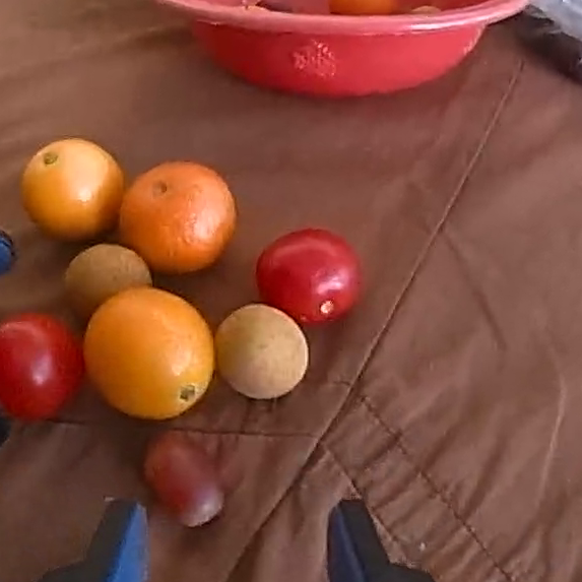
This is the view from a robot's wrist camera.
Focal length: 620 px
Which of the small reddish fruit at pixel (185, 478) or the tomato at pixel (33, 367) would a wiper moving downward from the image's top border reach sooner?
The tomato.
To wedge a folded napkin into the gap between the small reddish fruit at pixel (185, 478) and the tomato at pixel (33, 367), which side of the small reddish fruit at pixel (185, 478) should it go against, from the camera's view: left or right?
Left.
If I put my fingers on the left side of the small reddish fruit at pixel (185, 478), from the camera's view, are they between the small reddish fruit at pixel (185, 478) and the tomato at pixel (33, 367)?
Yes.
